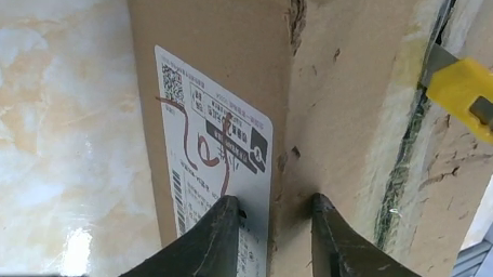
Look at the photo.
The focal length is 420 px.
Query: On screen, must the box at <283, 21> move down or up to reach the label at <218, 140>? Format: JSON
Result: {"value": "down"}
Query: Seen in this image, does the label at <218, 140> lie left or right of the gripper? Format: JSON
Result: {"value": "left"}
